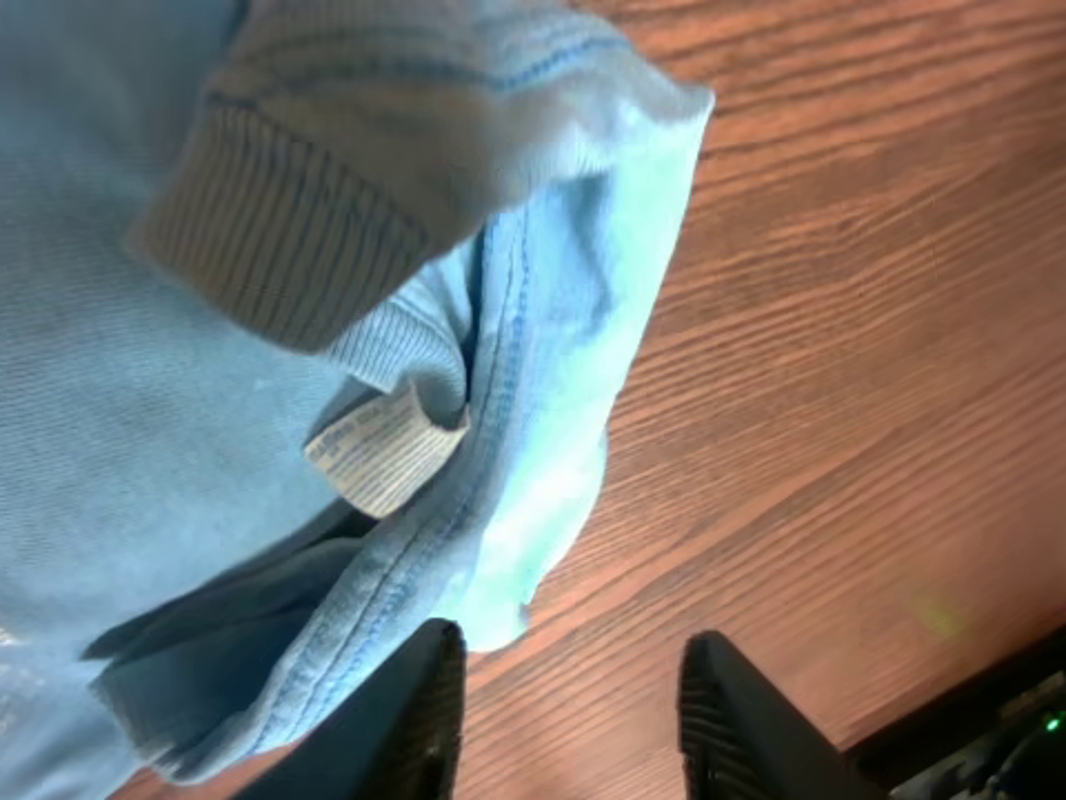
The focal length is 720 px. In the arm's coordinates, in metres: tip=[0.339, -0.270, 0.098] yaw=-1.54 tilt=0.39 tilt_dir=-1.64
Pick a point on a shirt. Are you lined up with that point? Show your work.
Shirt: pixel (87, 334)
Going straight down, the gripper lands at: (430, 376)
Gap right in the picture ≈ -0.066 m
Gap up in the picture ≈ 0.018 m
Picture right, in the arm's axes = (cos(yaw), sin(yaw)) = (cos(-1.54), sin(-1.54)) = (0.031, -1.000)
Picture up, in the arm's axes = (-sin(yaw), cos(yaw)) = (1.000, 0.031)
Move = gap right × picture right + gap up × picture up = -0.066 × (0.031, -1.000) + 0.018 × (1.000, 0.031) = (0.016, 0.067) m
Target = tip + move = (0.339, -0.270) + (0.016, 0.067) = (0.355, -0.203) m
Length of the move = √(0.016² + 0.067²) = 0.069 m
Lined up (within 0.02 m)? 0.069 ≥ 0.02, so no
